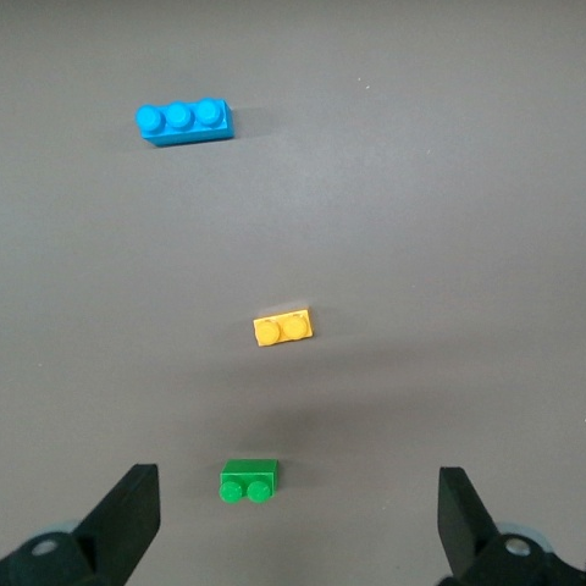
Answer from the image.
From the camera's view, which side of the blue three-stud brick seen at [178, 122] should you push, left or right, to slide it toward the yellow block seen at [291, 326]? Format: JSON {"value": "left"}
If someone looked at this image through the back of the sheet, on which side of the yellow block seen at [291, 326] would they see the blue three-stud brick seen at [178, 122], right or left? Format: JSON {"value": "right"}
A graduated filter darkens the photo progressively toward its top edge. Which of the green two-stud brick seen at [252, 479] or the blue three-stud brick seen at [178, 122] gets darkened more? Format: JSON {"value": "the blue three-stud brick"}
